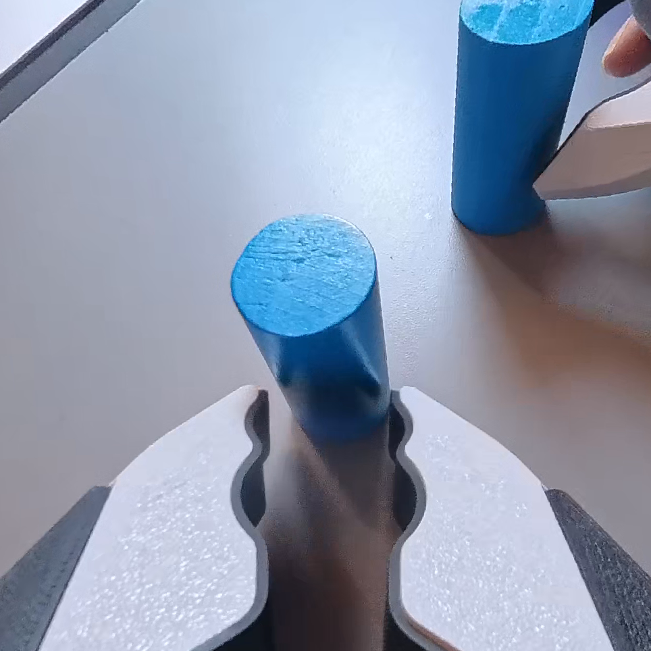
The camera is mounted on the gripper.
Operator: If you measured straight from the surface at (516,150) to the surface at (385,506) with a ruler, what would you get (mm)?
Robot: 102
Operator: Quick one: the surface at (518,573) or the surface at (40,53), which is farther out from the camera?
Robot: surface at (40,53)
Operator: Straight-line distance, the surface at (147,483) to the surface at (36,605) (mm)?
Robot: 27
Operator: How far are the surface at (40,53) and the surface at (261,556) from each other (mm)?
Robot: 282
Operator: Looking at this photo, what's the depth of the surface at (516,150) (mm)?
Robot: 157
